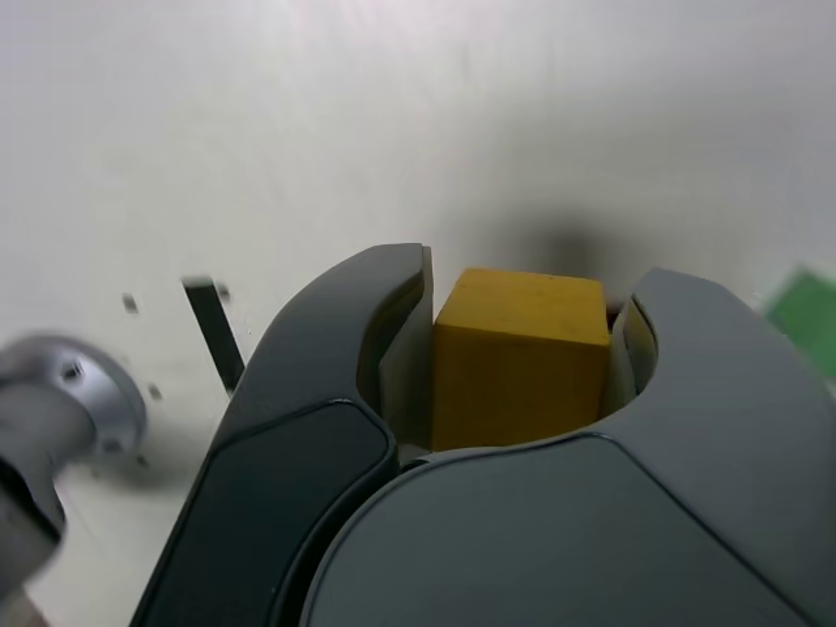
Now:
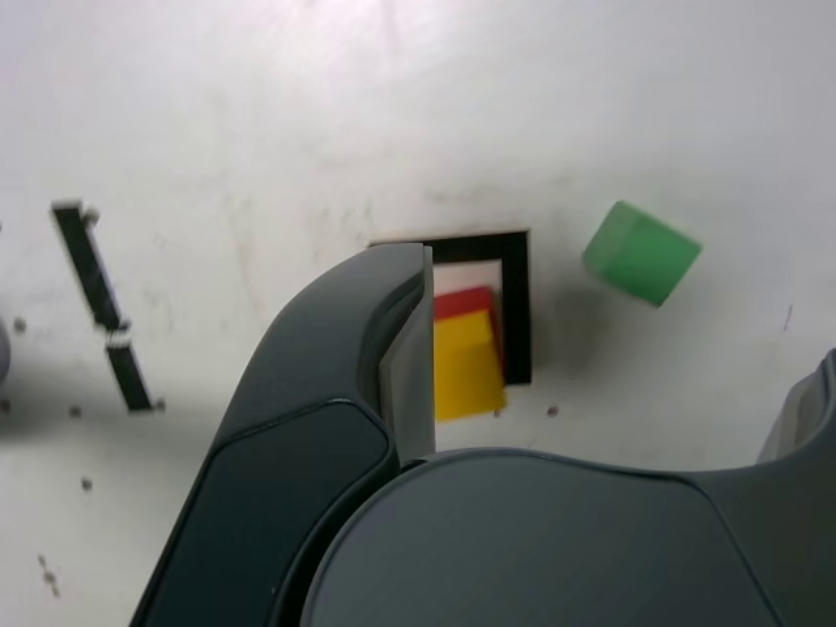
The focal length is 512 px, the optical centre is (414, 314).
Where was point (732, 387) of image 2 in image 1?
out of view
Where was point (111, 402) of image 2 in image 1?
hidden
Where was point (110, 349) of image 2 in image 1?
hidden
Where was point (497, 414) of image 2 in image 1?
hidden
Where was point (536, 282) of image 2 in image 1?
hidden
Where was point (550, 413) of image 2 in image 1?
hidden
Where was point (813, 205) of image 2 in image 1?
out of view
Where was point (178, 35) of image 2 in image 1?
[312, 108]
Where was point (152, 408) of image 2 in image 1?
hidden
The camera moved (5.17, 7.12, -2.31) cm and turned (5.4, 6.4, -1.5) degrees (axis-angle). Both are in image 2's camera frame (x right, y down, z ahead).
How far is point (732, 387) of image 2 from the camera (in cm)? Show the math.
Same point in image 1: out of view, so can't triangulate
Estimated depth: about 34.0 cm
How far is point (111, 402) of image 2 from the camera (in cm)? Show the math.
Same point in image 1: hidden, so can't triangulate
Estimated depth: about 36.2 cm
